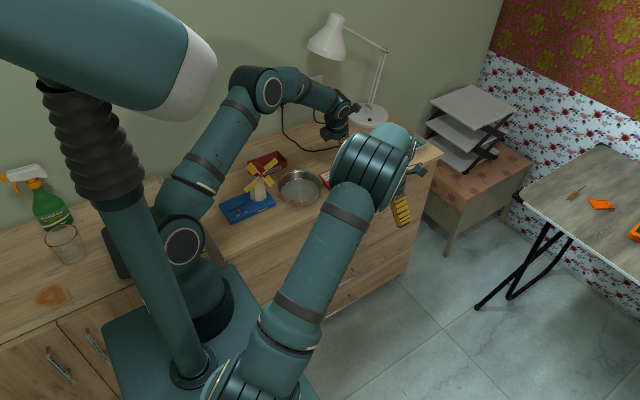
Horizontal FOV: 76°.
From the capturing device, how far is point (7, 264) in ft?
3.753

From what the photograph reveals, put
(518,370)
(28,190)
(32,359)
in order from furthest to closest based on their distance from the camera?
(518,370)
(28,190)
(32,359)

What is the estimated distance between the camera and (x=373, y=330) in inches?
75.46

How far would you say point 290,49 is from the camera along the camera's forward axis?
1.429m

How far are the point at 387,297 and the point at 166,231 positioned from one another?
150.5 cm

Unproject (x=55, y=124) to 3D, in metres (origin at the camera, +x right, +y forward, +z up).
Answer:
(-0.240, 0.375, 0.069)

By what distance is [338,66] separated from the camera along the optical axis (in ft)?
5.250

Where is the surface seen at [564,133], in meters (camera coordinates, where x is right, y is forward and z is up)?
(1.146, 1.934, 0.312)

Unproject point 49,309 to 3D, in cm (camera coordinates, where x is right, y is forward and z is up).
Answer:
(-68.7, 104.9, -27.8)

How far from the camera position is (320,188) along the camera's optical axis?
53.48 inches

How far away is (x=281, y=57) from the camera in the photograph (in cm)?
142.8

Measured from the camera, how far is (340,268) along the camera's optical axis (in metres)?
0.554

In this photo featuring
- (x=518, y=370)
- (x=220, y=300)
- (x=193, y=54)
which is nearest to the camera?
(x=193, y=54)

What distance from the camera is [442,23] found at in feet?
5.875

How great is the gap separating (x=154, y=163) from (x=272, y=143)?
0.426m

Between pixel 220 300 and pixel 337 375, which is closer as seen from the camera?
pixel 220 300

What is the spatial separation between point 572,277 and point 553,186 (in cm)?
85.0

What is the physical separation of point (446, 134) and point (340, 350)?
1132 mm

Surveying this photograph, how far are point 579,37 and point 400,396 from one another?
1.670 meters

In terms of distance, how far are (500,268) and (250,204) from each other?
1.513 m

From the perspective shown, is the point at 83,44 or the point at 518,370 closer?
the point at 83,44

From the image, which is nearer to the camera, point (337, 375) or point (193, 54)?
point (193, 54)

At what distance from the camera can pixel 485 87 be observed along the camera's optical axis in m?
2.199
